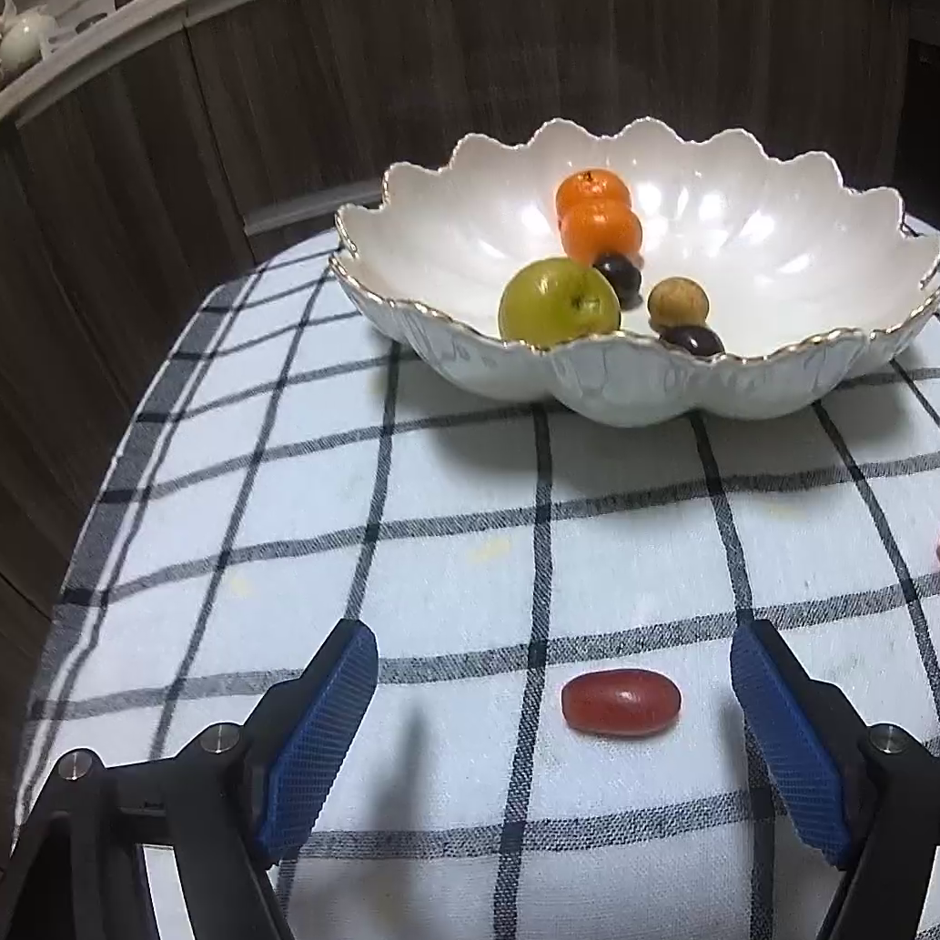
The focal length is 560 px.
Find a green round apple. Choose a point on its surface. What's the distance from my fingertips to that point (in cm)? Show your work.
Where the fingertips would meet: pixel (551, 624), depth ≈ 13.1 cm
Green round apple: pixel (557, 301), depth ≈ 19.6 cm
Ahead = object depth - fingertip depth = 19.6 - 13.1 = 6.5 cm
Right of the fingertips ≈ 0.2 cm
Down from the fingertips ≈ -9.9 cm
Total distance = √(ahead² + right² + down²) = √(6.5² + 0.2² + (-9.9)²) = 11.8 cm
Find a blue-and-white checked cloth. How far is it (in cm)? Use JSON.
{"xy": [496, 872], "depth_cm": 11.0}
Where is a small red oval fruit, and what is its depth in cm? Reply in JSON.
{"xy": [628, 703], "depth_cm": 12.9}
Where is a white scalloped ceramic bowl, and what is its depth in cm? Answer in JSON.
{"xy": [810, 268], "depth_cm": 26.9}
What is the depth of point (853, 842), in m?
0.054
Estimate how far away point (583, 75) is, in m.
0.581
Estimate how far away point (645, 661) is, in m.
0.149
